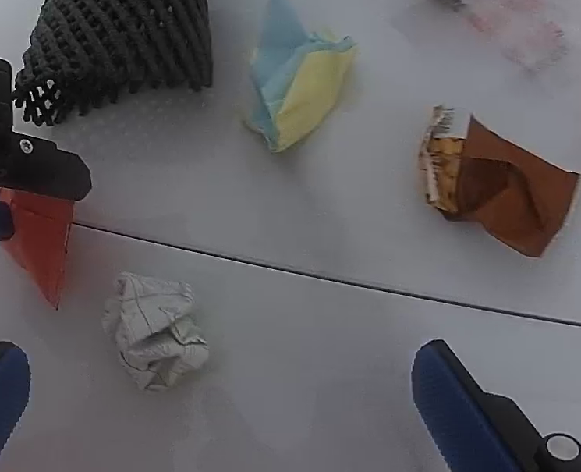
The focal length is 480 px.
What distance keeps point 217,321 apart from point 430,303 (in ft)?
0.255

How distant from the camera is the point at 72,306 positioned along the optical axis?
0.188 metres

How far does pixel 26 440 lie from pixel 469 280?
19.0 centimetres

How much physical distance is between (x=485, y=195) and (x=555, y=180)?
3.4 cm

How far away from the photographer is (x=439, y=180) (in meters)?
0.162

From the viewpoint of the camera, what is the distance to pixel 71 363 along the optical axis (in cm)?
17.9

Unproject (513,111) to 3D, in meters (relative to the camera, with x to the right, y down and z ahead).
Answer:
(0.095, -0.050, 0.183)

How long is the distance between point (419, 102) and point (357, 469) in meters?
0.143

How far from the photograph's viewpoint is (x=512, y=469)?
73 mm

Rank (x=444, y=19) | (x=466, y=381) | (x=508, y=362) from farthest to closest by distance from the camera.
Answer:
(x=444, y=19) → (x=508, y=362) → (x=466, y=381)

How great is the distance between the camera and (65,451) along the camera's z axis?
0.167m

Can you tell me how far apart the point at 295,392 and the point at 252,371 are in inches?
0.69

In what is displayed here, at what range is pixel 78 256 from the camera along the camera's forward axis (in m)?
0.195

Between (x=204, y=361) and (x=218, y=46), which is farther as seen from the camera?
(x=218, y=46)

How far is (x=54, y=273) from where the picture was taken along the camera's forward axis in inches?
7.30

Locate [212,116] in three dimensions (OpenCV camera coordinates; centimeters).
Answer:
(-3.4, -5.3, 20.7)

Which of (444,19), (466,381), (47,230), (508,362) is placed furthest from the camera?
(444,19)

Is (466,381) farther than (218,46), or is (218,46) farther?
(218,46)

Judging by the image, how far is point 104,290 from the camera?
188 millimetres

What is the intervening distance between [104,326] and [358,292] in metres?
0.098

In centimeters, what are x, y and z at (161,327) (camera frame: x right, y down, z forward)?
(-4.4, 3.1, 15.8)

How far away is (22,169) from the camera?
13.9cm

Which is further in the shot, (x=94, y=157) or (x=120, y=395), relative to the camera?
(x=94, y=157)
